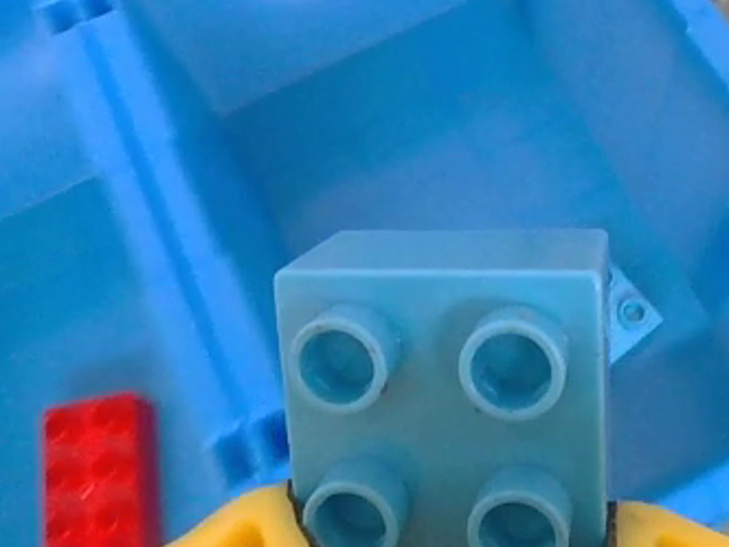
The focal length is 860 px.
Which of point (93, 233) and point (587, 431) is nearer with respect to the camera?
point (587, 431)

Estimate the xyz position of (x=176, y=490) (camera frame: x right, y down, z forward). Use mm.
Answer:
(-64, 75, 312)

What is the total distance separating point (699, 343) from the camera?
0.292m

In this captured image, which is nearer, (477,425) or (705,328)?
(477,425)

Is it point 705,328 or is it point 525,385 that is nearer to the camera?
point 525,385

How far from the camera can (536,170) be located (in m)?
0.324

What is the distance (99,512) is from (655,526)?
0.243 metres

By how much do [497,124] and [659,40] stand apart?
0.107m

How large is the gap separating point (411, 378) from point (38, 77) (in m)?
0.256

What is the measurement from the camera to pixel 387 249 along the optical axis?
88mm

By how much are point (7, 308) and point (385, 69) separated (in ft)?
0.565

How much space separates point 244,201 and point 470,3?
13.1cm

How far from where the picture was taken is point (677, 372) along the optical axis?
29.1 centimetres

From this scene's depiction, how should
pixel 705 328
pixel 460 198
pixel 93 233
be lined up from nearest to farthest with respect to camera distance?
1. pixel 705 328
2. pixel 460 198
3. pixel 93 233

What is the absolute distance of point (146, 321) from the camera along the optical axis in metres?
0.334

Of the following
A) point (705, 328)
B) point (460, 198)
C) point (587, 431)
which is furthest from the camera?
point (460, 198)

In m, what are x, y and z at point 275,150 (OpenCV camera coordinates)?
(-0.034, -0.049, 0.346)

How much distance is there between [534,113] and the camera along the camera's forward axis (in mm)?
331

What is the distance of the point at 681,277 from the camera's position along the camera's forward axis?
0.299 metres

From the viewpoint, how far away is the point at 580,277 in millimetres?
75

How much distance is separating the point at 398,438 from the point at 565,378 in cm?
1.7

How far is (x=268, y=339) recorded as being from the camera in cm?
20.9

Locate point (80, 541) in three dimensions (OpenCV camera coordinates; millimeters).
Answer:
(-90, 85, 292)
